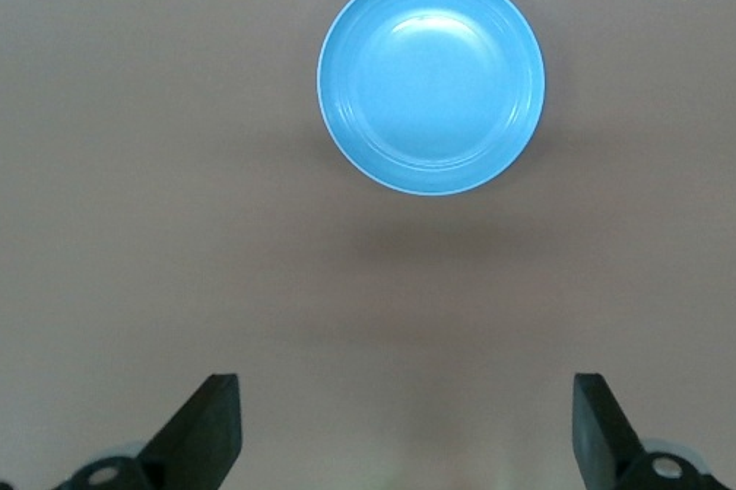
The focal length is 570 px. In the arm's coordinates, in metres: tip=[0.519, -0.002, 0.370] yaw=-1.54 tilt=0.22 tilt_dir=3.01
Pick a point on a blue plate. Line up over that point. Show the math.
Blue plate: pixel (431, 72)
Where the gripper would land: (446, 120)
Error right in the image ≈ -0.014 m
Error up in the image ≈ 0.043 m
Image right, in the arm's axes = (cos(yaw), sin(yaw)) = (cos(-1.54), sin(-1.54)) = (0.031, -1.000)
Image up, in the arm's axes = (-sin(yaw), cos(yaw)) = (1.000, 0.031)
Move = error right × image right + error up × image up = -0.014 × (0.031, -1.000) + 0.043 × (1.000, 0.031) = (0.043, 0.015) m
Target = tip + move = (0.519, -0.002) + (0.043, 0.015) = (0.562, 0.013) m
Distance to move = √(0.043² + 0.015²) = 0.046 m
Lined up already (within 0.02 m)? 0.046 ≥ 0.02, so no
